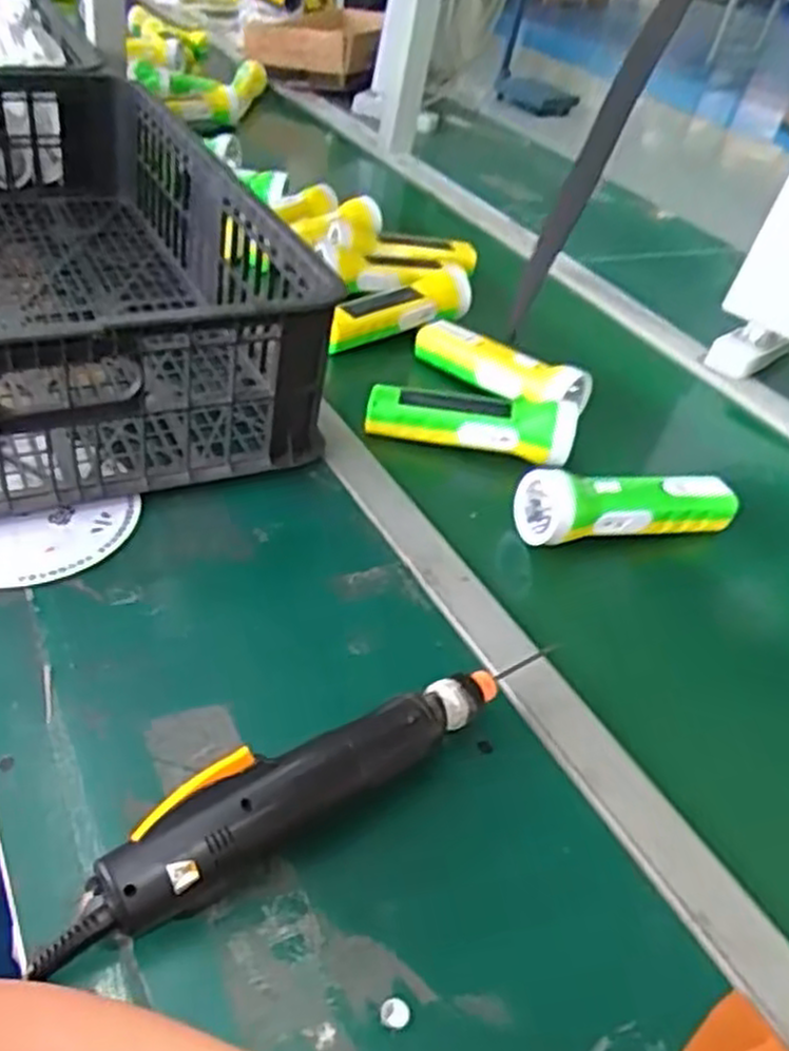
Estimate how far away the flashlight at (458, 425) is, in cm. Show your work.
Opposite edges: (364, 417), (576, 435)
True span across the line of sight ~ 17.9 cm
Span in pixels = sqrt((576 - 364)**2 + (435 - 417)**2) = 213 px
Focal length ~ 820 px
Distance = focal length * true span / span in pixels = 820 * 17.9 / 213 = 68.9 cm
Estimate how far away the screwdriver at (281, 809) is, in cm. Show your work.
Opposite edges: (30, 981), (537, 653)
True span across the line of sight ~ 31.4 cm
Span in pixels = sqrt((537 - 30)**2 + (981 - 653)**2) = 604 px
Distance = focal length * true span / span in pixels = 820 * 31.4 / 604 = 42.6 cm
